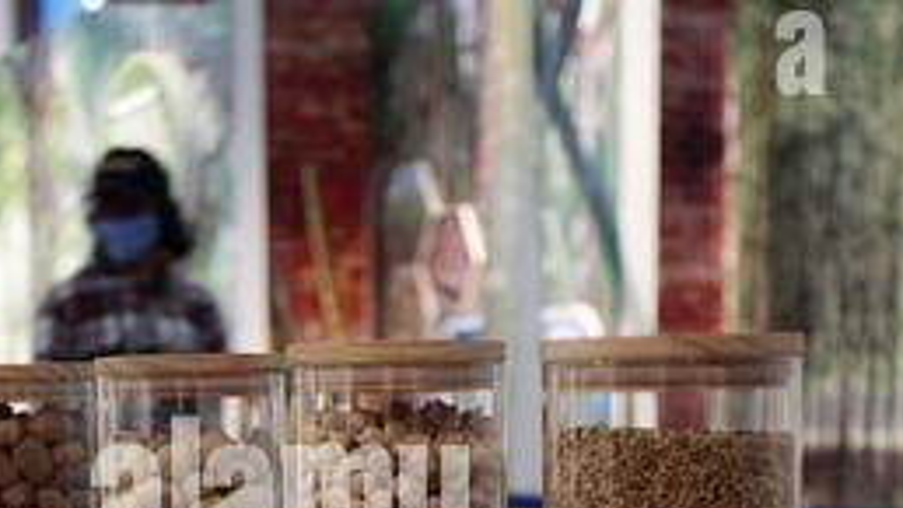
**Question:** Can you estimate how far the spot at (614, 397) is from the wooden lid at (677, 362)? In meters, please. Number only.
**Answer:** 0.043

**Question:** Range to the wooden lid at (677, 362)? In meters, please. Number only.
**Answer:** 1.105

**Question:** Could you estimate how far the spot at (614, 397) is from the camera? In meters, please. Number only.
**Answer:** 1.140

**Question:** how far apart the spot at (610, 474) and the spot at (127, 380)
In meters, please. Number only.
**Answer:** 0.314

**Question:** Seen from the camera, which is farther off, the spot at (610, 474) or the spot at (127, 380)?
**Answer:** spot at (127, 380)

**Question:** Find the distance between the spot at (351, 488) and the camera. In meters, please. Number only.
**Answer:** 1.220

